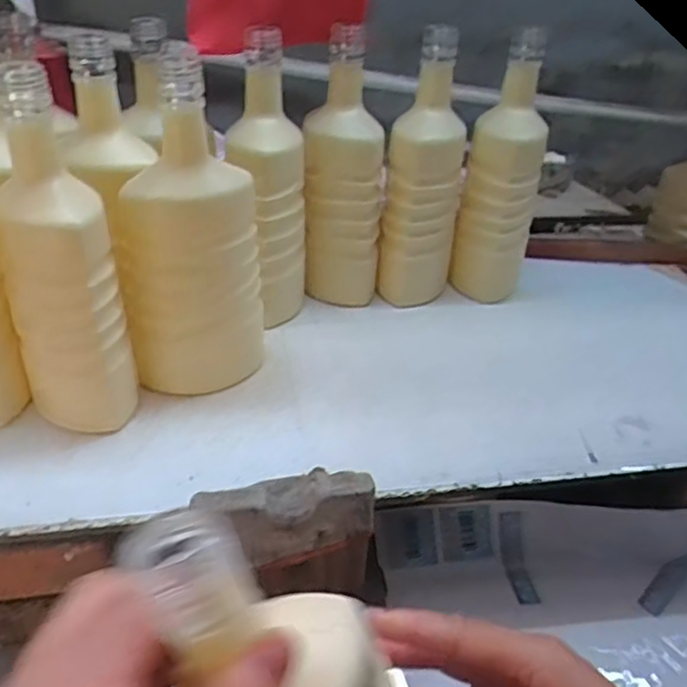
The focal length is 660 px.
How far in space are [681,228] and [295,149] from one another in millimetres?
489

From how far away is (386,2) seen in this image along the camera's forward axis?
858 mm

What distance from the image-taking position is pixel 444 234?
2.124ft

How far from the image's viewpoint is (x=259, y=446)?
49.3cm

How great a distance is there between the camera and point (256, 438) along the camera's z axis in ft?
1.641

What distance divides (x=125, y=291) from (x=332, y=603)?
0.323 metres

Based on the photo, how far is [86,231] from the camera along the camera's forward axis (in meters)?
0.425

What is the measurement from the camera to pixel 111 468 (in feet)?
1.568

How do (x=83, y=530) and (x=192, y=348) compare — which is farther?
(x=192, y=348)

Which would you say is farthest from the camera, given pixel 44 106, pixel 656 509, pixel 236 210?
pixel 656 509

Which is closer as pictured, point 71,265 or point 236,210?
point 71,265

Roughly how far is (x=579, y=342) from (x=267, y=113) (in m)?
0.348

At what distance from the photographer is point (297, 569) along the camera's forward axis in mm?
469

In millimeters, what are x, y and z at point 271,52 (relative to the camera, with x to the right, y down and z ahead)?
(-58, -234, 533)

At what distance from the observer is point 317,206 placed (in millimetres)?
623

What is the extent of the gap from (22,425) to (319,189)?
1.057ft

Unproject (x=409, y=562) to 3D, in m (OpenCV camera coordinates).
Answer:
(0.056, 0.188, 0.567)

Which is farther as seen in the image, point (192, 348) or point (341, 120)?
point (341, 120)

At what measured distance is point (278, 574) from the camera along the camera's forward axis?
0.461 metres

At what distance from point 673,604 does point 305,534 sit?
14.69 inches

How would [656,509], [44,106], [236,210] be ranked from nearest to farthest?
[44,106] < [236,210] < [656,509]

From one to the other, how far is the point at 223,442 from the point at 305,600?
254mm

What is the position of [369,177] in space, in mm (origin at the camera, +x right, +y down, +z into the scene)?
(23, -149, 598)
